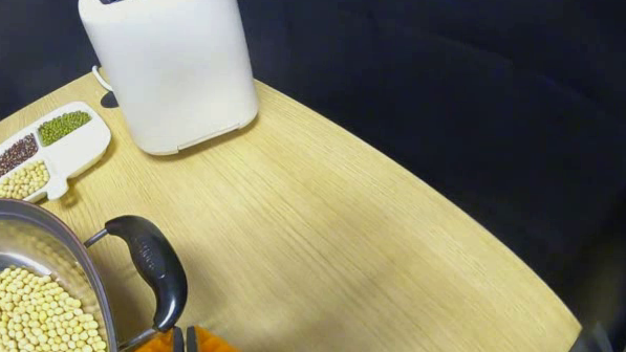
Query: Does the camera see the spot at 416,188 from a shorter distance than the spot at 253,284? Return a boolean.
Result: False
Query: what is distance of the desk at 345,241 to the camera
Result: Approximately 21.1 centimeters
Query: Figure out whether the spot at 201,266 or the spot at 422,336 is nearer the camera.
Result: The spot at 422,336
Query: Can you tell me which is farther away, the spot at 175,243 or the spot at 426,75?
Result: The spot at 426,75
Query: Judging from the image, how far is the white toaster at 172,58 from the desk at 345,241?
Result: Approximately 17.6 centimeters
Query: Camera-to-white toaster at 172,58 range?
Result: Approximately 19.6 centimeters
